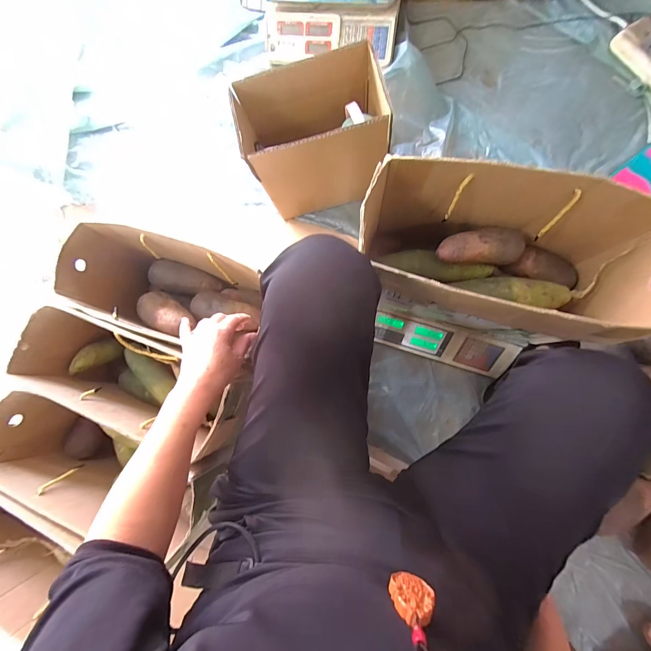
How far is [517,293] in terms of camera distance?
483mm

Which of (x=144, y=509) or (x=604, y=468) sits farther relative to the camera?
(x=144, y=509)

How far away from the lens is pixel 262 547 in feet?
1.056

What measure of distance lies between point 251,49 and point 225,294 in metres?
0.696

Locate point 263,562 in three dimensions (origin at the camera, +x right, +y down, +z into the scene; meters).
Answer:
(-0.062, 0.237, 0.316)

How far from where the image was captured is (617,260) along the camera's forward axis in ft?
1.481

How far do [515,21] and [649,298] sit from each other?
2.714ft

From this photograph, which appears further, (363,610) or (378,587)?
(378,587)

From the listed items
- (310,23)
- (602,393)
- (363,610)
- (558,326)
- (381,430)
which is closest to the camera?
(363,610)

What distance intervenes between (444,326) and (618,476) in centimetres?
39.8

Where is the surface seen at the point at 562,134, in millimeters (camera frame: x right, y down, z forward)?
(559, -450, 747)

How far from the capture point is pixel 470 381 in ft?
2.296

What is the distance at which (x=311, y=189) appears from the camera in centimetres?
67.9

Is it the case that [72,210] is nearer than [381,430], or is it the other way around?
[381,430]

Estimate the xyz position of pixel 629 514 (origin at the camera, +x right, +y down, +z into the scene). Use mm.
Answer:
(591, 367, 616)

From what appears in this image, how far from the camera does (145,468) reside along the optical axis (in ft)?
1.067

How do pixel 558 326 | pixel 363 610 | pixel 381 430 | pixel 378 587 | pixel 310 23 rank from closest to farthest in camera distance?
pixel 363 610 → pixel 378 587 → pixel 558 326 → pixel 381 430 → pixel 310 23

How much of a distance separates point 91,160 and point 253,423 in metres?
0.983

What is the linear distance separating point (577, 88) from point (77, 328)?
1.226 meters

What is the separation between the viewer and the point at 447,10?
82.0 cm

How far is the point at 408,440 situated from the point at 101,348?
68.1cm

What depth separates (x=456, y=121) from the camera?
78.3cm

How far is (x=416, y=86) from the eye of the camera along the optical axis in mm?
762
